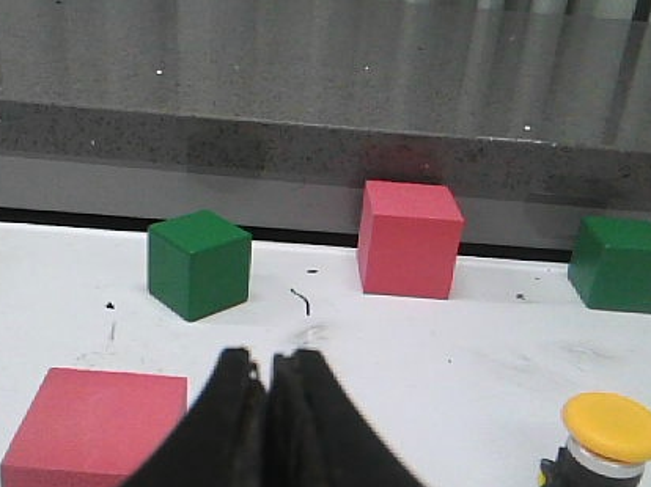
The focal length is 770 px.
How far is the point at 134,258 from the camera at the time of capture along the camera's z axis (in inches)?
21.33

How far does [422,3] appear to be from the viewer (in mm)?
1128

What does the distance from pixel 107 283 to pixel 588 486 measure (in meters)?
0.322

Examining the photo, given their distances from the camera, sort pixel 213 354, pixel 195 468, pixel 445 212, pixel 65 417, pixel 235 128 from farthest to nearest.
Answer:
pixel 235 128 > pixel 445 212 > pixel 213 354 > pixel 65 417 > pixel 195 468

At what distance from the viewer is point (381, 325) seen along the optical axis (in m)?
0.495

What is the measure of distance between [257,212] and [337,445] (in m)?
0.500

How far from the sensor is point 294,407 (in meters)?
0.103

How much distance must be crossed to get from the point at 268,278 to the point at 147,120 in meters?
0.144

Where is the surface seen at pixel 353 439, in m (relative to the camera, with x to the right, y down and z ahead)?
(0.003, 0.023, 0.092)

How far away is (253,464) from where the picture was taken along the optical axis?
0.307ft

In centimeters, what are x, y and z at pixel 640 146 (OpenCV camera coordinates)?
(22.7, -7.0, 57.3)

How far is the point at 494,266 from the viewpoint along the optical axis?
588 millimetres

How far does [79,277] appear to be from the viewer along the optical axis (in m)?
0.512

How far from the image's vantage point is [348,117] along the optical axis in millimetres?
575

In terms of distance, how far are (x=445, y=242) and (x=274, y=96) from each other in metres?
0.193

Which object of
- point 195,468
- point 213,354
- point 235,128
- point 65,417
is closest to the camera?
point 195,468

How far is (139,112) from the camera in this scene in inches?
21.41

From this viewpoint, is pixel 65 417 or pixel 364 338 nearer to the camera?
pixel 65 417

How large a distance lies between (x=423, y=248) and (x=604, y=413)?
214 mm

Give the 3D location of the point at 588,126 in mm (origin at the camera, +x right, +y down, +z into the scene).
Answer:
(203, -91, 612)

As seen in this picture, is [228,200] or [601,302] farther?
[228,200]

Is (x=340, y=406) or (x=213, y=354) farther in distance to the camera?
(x=213, y=354)

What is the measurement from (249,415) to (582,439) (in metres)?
0.238
